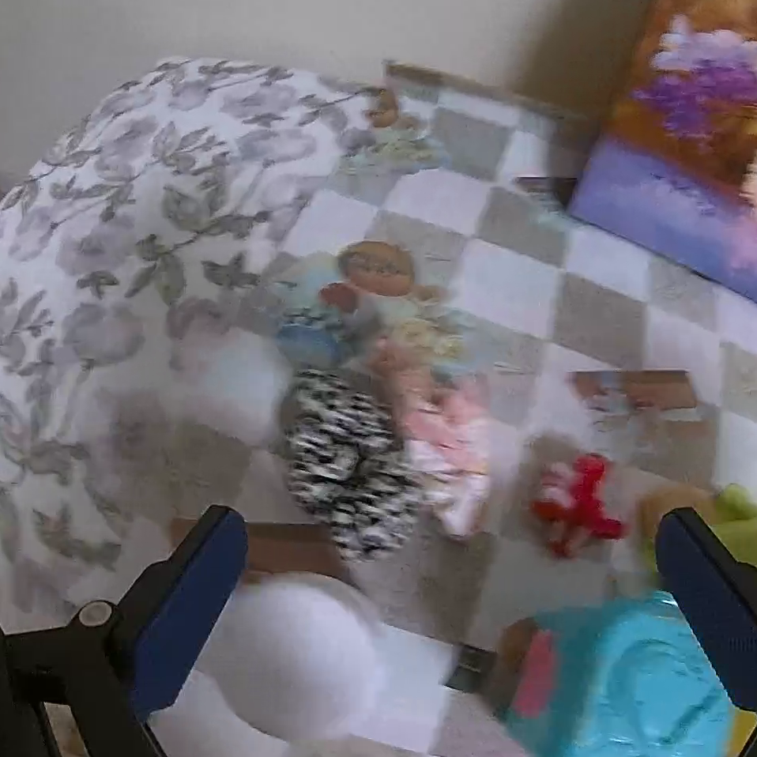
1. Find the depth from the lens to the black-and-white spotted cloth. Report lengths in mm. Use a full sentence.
Along the camera's viewing axis, the black-and-white spotted cloth is 212 millimeters out.
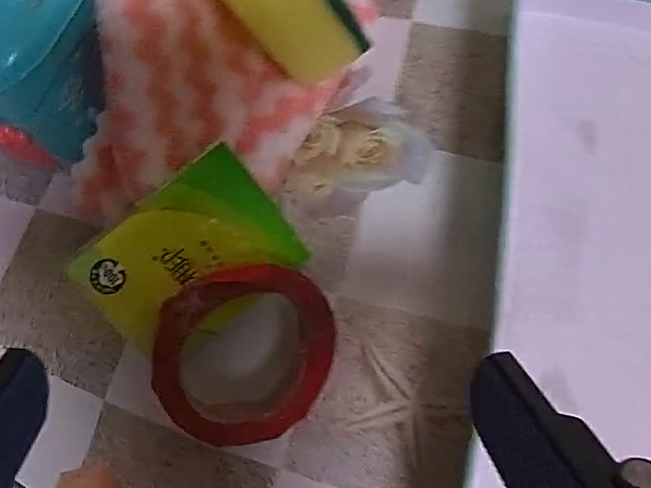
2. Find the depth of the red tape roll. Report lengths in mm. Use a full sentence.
Along the camera's viewing axis, the red tape roll is 155 millimeters out.
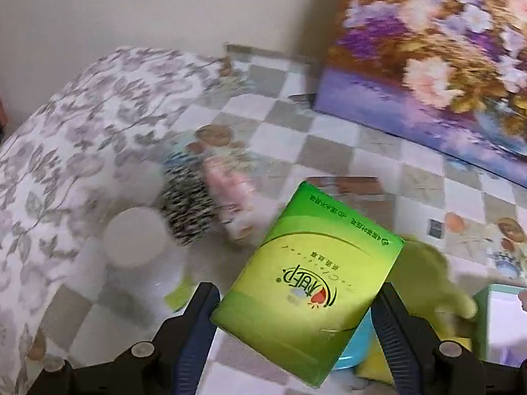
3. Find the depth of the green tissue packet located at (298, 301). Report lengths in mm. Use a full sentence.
Along the camera's viewing axis, the green tissue packet located at (298, 301) is 102 millimeters out.
